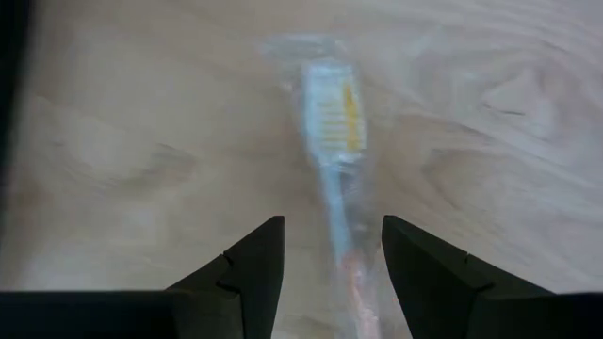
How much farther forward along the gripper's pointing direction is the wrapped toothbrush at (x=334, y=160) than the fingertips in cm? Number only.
1.3
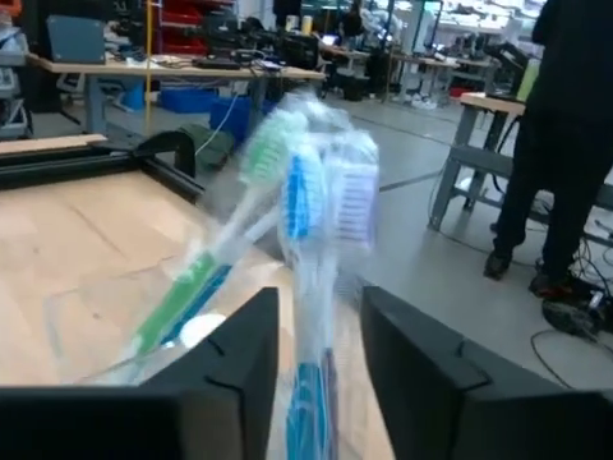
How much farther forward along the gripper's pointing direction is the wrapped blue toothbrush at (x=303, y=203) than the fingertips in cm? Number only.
3.4
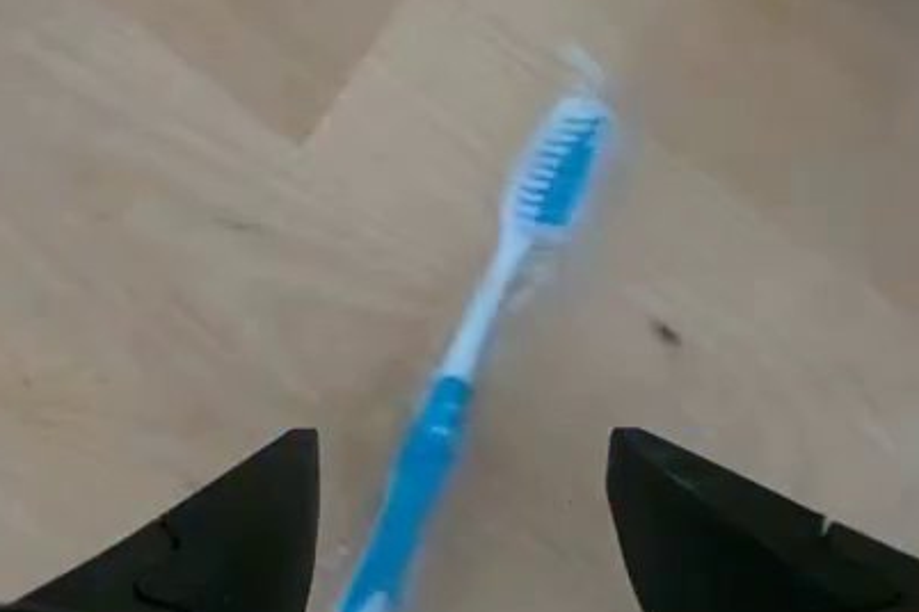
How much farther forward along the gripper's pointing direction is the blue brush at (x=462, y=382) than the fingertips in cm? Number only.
5.7
